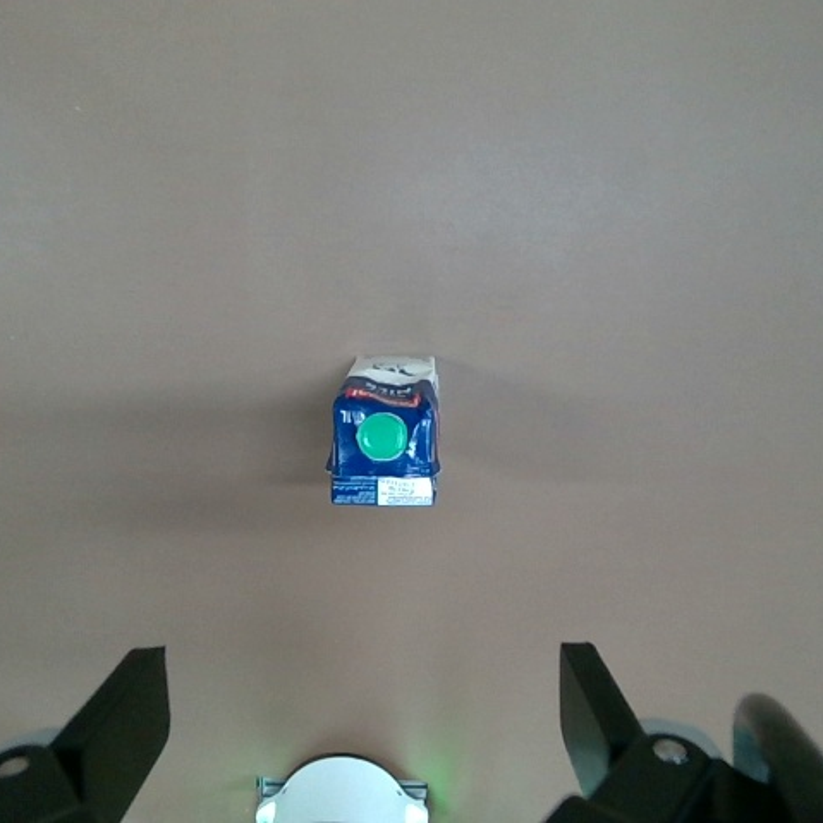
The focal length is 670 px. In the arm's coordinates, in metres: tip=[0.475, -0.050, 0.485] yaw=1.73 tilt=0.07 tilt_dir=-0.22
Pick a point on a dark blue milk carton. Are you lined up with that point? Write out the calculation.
Dark blue milk carton: at (382, 463)
Going straight down, the gripper lands at: (397, 433)
Gap right in the picture ≈ -0.010 m
Gap up in the picture ≈ -0.020 m
Picture right, in the arm's axes = (cos(yaw), sin(yaw)) = (cos(1.73), sin(1.73)) = (-0.159, 0.987)
Picture up, in the arm's axes = (-sin(yaw), cos(yaw)) = (-0.987, -0.159)
Move = gap right × picture right + gap up × picture up = -0.010 × (-0.159, 0.987) + (-0.020) × (-0.987, -0.159) = (0.021, -0.007) m
New position = tip + move = (0.475, -0.050) + (0.021, -0.007) = (0.496, -0.057) m
Length of the move = √(0.021² + (-0.007)²) = 0.022 m
Lined up (within 0.02 m)? 0.022 ≥ 0.02, so no
